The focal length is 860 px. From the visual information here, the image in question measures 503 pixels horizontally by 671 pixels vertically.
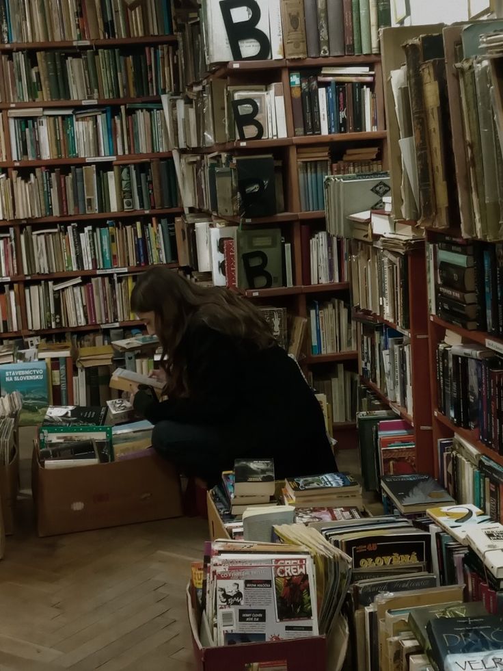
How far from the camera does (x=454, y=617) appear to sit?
6.28ft

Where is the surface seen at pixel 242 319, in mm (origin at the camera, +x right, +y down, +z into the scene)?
(-32, -59, 3236)

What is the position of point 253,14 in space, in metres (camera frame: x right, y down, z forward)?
(0.01, -1.49, 3.96)

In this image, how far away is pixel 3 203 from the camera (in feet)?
17.8

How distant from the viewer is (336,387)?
14.5 feet

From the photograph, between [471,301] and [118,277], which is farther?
[118,277]

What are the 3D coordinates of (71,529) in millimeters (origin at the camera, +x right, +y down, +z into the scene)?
(-732, 786, 3475)

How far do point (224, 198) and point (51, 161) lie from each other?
1656 mm

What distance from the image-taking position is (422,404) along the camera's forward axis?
10.5 feet

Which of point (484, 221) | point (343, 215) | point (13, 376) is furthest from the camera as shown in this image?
point (13, 376)

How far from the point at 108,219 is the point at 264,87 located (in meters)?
2.07

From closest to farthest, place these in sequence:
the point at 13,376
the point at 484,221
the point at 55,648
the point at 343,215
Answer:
the point at 484,221
the point at 55,648
the point at 343,215
the point at 13,376

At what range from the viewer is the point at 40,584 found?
3.06 m

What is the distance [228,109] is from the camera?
4.15 m

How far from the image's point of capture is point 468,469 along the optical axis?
2656mm

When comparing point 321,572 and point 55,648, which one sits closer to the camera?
point 321,572

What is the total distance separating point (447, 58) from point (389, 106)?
407 millimetres

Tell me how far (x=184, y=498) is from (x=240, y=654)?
5.50 feet

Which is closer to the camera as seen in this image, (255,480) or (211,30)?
(255,480)

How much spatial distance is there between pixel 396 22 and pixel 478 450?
2157 millimetres

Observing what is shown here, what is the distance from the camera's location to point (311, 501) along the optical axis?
276 cm

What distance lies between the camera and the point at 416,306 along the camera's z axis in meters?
3.14

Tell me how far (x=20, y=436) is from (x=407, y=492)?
115 inches
